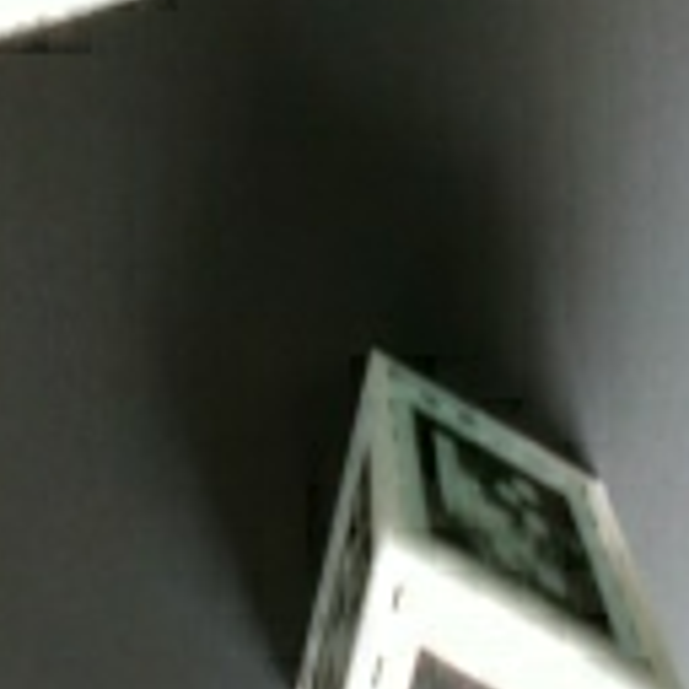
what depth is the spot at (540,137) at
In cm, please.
10.1 centimeters
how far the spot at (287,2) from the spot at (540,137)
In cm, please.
3.1 centimeters
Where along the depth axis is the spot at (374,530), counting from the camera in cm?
8.3 centimeters
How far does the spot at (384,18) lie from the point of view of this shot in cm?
9.8 centimeters
